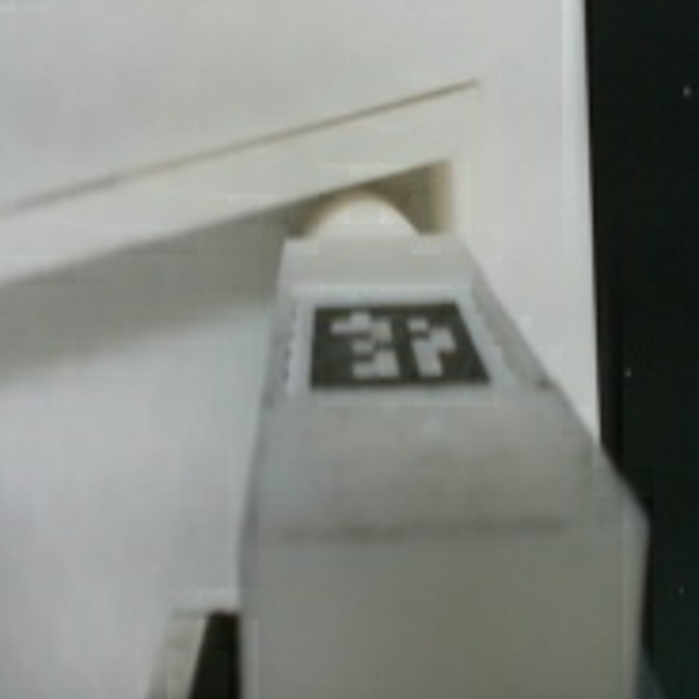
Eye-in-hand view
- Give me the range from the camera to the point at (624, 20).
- Approximately 14 cm.
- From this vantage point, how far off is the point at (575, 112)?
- The point at (575, 112) sits about 11 cm away.
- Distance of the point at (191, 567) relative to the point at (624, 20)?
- About 13 cm apart.
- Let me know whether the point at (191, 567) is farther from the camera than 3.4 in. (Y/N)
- Y.
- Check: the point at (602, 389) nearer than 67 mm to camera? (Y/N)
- N.
